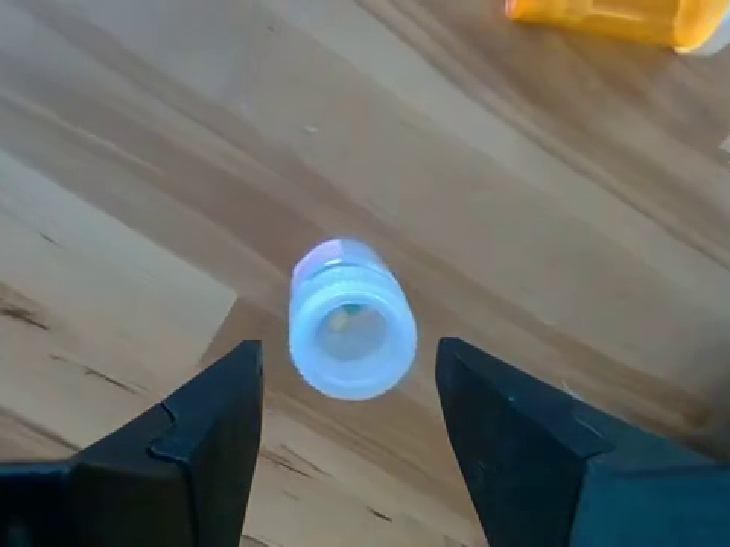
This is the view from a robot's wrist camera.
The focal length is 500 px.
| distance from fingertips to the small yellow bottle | 15.6 centimetres. |
